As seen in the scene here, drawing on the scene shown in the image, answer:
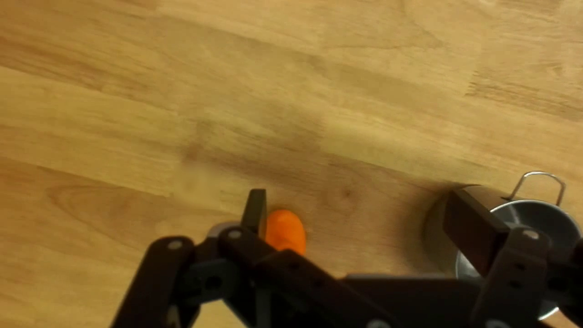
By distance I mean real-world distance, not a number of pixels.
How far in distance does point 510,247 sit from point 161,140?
0.872ft

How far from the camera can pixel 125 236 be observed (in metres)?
0.304

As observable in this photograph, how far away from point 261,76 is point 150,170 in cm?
12.8

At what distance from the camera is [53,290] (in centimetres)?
31.1

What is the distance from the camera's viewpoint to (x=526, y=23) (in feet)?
0.914

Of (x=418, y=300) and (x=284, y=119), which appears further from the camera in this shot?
(x=284, y=119)

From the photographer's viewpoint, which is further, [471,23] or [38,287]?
[38,287]

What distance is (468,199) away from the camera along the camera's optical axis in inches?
5.63

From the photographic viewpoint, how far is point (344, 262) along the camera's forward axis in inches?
12.12

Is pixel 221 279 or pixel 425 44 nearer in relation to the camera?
pixel 221 279

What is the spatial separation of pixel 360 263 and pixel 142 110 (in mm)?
237

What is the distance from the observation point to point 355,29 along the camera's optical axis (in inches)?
10.98

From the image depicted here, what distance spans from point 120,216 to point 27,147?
99 millimetres

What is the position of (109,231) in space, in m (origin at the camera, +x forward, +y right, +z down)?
(0.303, -0.166, 0.060)

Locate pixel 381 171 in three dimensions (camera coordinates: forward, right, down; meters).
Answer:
(0.296, 0.079, 0.006)

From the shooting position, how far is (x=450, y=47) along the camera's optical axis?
28.1cm

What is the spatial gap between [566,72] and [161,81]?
34.5 cm

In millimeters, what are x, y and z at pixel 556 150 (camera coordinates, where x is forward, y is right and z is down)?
(294, 232, -13)

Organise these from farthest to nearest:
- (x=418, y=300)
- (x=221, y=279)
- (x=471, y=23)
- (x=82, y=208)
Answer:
(x=82, y=208)
(x=471, y=23)
(x=221, y=279)
(x=418, y=300)

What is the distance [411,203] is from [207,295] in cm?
23.1

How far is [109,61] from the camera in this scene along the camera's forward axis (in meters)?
0.282

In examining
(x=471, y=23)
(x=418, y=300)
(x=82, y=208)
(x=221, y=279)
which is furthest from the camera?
(x=82, y=208)

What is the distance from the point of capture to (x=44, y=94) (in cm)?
28.6
